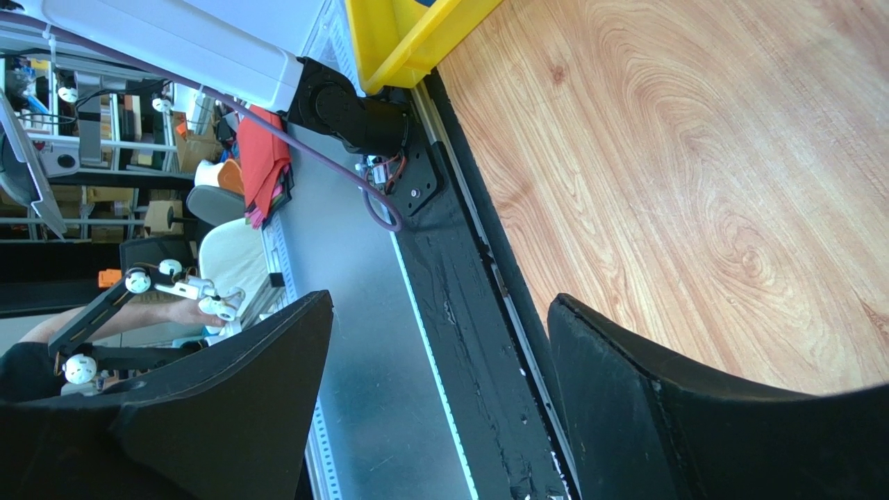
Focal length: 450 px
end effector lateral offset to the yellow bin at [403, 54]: left by 35 millimetres
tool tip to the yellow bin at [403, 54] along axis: 340 millimetres
